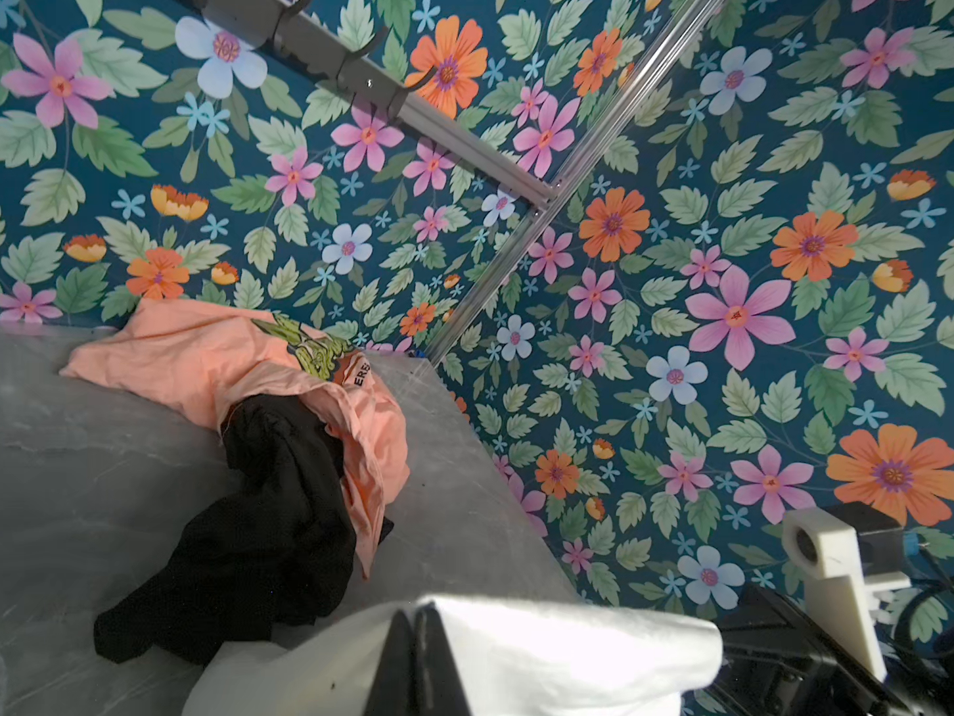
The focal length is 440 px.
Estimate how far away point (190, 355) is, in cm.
54.0
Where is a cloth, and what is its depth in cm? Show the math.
Pixel: (258, 569)
Edges: (190, 521), (330, 612)
Size in pixels = √((330 − 190)² + (612 − 521)²) = 167 px
Physical size ≈ 15.5 cm
Depth = focal length × physical size / size in pixels = 440 × 15.5 / 167 = 40.8 cm
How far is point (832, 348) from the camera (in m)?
0.585
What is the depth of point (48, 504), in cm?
40.1
